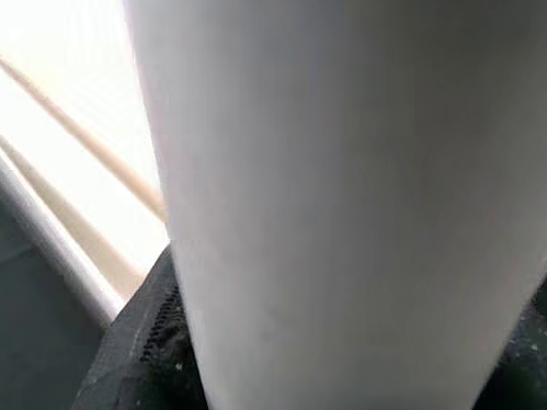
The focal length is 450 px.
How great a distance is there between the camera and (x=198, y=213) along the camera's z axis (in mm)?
52

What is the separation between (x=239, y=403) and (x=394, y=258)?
1.14 inches

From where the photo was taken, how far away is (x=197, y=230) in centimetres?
5.4

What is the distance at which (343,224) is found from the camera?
0.045 metres

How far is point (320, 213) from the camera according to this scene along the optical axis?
0.045 meters

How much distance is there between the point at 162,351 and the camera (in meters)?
0.062

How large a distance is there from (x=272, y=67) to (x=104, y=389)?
0.046m

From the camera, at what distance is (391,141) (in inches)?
1.58

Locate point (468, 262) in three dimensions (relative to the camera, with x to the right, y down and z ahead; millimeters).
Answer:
(21, 6, 49)

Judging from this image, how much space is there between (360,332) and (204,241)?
21mm

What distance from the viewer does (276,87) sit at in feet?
0.130

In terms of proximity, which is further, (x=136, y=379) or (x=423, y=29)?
(x=136, y=379)

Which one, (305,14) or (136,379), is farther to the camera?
(136,379)

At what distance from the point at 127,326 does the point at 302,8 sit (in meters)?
0.050

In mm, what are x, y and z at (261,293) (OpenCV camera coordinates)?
(-1, 10, 53)

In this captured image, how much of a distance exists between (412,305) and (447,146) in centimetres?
2.0

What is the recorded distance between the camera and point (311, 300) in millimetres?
51

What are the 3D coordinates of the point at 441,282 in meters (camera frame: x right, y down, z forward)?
(0.018, 0.008, 0.049)

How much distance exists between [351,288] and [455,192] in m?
0.015

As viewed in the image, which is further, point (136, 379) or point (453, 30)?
point (136, 379)

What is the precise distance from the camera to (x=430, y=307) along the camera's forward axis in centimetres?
5.1
